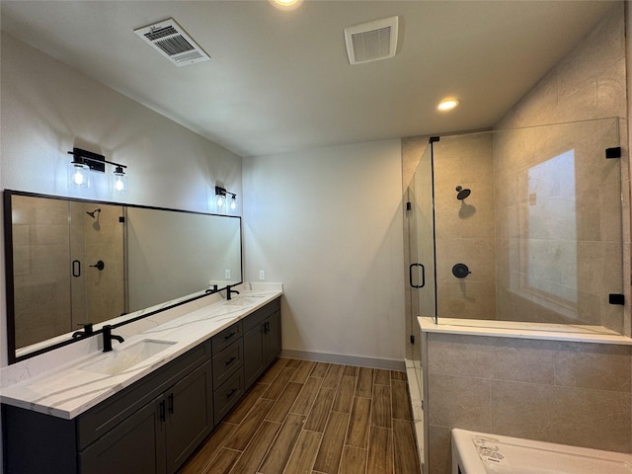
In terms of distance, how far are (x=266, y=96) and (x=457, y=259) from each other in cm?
246

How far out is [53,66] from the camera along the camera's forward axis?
1.50m

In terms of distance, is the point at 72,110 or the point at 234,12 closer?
the point at 234,12

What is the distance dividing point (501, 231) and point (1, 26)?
3777 millimetres

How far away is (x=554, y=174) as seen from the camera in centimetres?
183

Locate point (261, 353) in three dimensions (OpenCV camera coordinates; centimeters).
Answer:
(-61, 129, 280)

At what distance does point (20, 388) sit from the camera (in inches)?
49.3

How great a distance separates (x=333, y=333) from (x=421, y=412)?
131 centimetres

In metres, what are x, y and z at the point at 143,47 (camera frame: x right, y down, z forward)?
(-0.99, -1.09, 1.45)

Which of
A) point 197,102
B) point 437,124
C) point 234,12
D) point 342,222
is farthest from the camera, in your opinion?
point 342,222

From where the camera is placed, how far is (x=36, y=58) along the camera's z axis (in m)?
1.42

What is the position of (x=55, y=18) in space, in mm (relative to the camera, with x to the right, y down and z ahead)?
(-1282, -1077, 1244)

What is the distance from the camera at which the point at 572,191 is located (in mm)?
1681

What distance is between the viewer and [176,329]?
2043 mm

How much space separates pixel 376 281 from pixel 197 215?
2174mm

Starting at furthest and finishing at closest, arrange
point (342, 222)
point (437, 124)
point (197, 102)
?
point (342, 222) → point (437, 124) → point (197, 102)

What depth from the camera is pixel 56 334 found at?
1.47m

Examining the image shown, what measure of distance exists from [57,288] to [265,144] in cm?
230

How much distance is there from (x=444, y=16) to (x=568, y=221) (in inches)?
60.8

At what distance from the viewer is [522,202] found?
2.21 meters

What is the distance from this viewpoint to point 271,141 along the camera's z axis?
296 cm

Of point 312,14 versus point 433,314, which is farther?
point 433,314

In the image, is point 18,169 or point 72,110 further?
point 72,110
